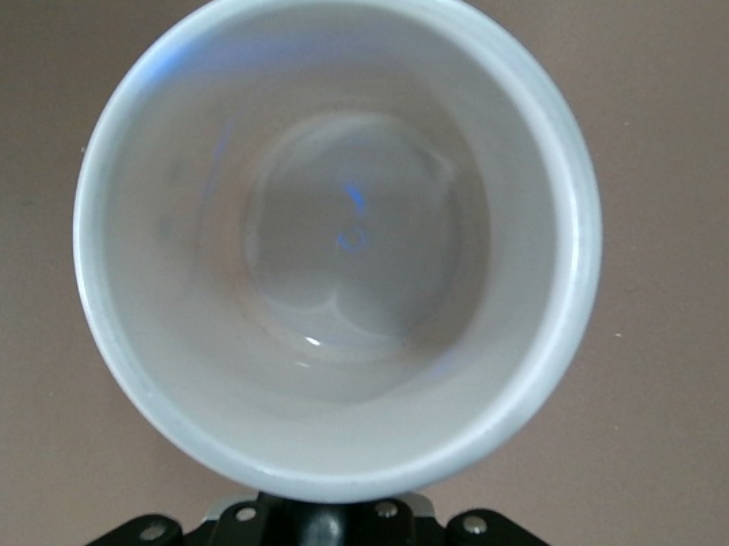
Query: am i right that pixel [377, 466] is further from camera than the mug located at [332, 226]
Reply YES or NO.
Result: NO.
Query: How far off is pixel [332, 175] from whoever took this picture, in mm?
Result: Depth: 175 mm.
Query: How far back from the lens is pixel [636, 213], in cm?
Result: It's roughly 17.7 cm from the lens.
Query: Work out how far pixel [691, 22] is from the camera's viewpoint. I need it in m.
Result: Its depth is about 0.172 m.
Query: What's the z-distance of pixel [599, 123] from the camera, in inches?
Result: Somewhere near 6.9 in.
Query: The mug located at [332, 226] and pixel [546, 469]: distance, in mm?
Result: Straight line: 114 mm.
